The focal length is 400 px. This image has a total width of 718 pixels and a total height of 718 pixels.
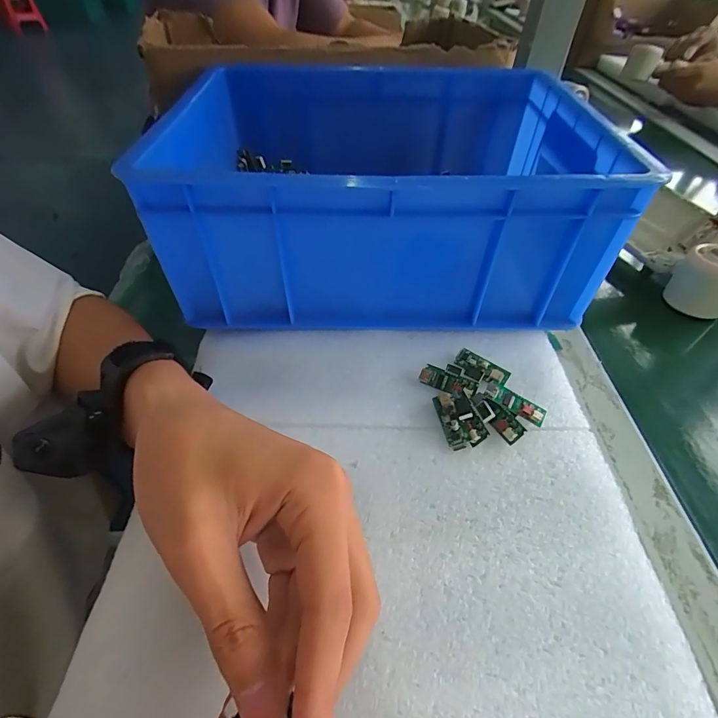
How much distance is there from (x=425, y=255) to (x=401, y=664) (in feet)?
0.780

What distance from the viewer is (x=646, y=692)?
0.172 m

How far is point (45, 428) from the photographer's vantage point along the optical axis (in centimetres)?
18.5

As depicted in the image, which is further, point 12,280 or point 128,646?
point 12,280

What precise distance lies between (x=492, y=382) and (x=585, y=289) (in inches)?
4.18

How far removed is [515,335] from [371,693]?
0.824ft

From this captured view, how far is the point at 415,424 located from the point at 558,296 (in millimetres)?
159

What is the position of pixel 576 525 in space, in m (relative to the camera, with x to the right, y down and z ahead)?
(0.118, 0.090, 0.218)

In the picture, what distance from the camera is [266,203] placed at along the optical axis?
24.8cm

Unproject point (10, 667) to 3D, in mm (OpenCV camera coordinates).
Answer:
(-185, 163, 214)

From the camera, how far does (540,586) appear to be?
0.198 metres

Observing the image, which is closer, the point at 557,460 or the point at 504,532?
the point at 504,532

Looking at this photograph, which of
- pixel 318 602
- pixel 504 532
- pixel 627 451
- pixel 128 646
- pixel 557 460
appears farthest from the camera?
pixel 627 451

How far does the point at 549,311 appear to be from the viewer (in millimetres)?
326

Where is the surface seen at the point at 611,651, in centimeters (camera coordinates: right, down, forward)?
(11.3, 13.1, 18.1)

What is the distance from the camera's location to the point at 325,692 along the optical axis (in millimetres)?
121

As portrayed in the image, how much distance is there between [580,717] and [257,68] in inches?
20.64

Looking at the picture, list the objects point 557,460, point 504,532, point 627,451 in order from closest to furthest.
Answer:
point 504,532 < point 557,460 < point 627,451

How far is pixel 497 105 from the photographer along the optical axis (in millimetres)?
425

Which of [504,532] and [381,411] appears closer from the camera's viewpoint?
[504,532]

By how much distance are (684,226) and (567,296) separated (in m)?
0.226

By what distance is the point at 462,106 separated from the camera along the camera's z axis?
0.429 meters

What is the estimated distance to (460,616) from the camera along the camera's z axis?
188 millimetres
